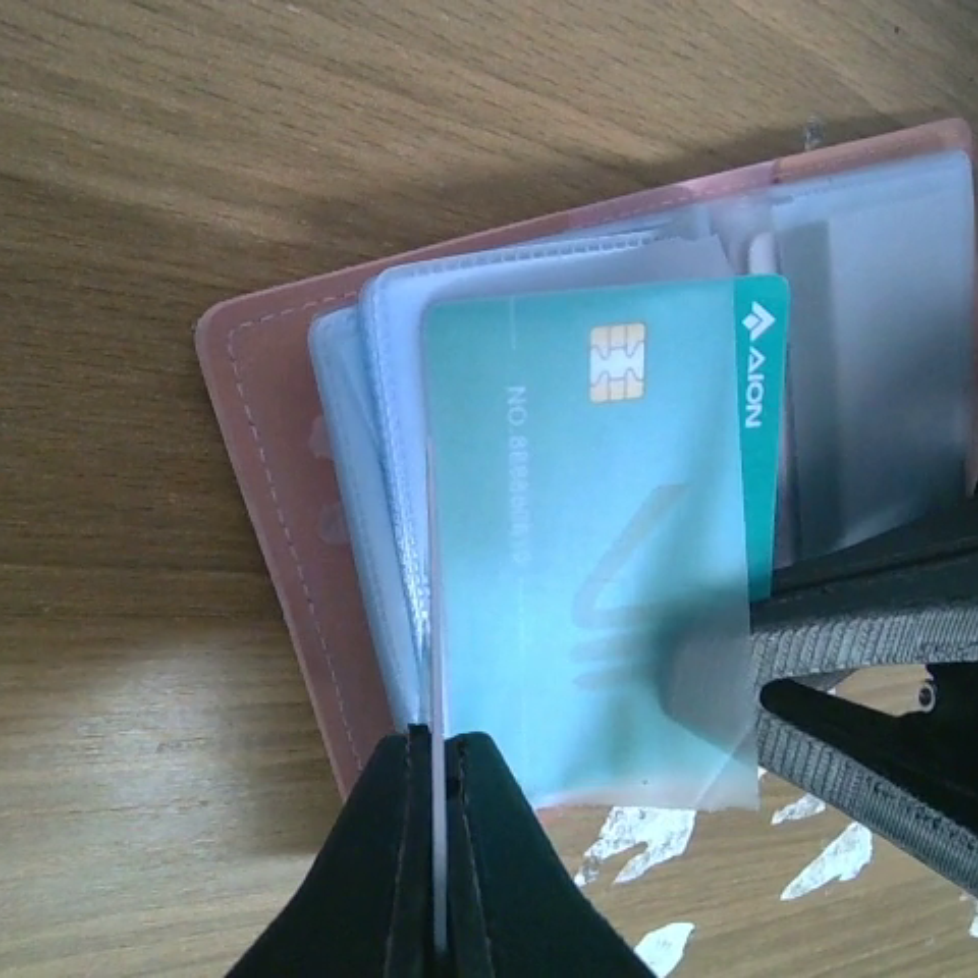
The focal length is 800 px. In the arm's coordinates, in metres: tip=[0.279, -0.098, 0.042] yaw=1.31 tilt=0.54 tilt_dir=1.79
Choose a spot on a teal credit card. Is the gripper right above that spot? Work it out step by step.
Teal credit card: pixel (606, 418)
Spot straight below the gripper: (337, 679)
Gap right in the image ≈ 0.037 m
Gap up in the image ≈ 0.040 m
Image right, in the arm's axes = (cos(yaw), sin(yaw)) = (cos(1.31), sin(1.31)) = (0.258, 0.966)
Image up, in the arm's axes = (-sin(yaw), cos(yaw)) = (-0.966, 0.258)
Move = gap right * image right + gap up * image up = 0.037 * (0.258, 0.966) + 0.040 * (-0.966, 0.258) = (-0.029, 0.046) m
Goal = tip + move = (0.279, -0.098) + (-0.029, 0.046) = (0.250, -0.052) m
Distance to move = sqrt((-0.029)^2 + 0.046^2) = 0.054 m
Lined up (within 0.02 m)? 0.054 >= 0.02, so no
